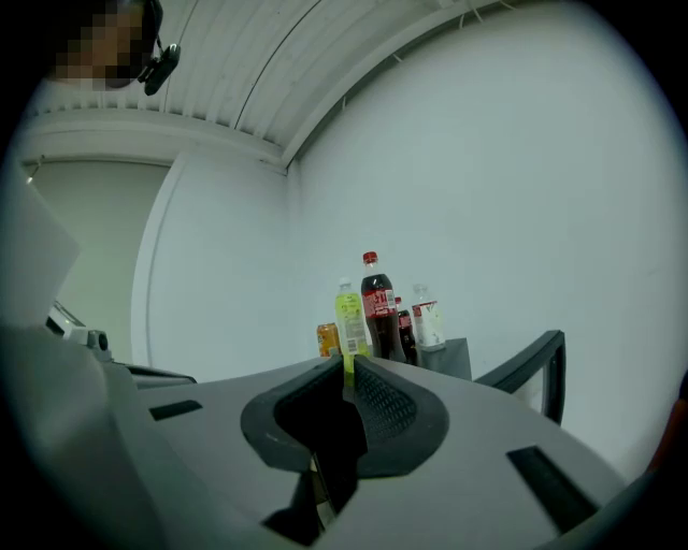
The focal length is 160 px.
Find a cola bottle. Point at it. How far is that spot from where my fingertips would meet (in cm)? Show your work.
Where the fingertips would meet: pixel (336, 351), depth ≈ 10.7 cm
Cola bottle: pixel (376, 287), depth ≈ 29.3 cm
Ahead = object depth - fingertip depth = 29.3 - 10.7 = 18.6 cm
Right of the fingertips ≈ 6.2 cm
Down from the fingertips ≈ -3.1 cm
Straight-line distance = √(ahead² + right² + down²) = √(18.6² + 6.2² + (-3.1)²) = 19.8 cm
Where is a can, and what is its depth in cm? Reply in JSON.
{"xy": [328, 336], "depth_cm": 44.7}
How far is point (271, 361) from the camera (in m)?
0.901
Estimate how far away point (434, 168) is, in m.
0.532
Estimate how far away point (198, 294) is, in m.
0.734
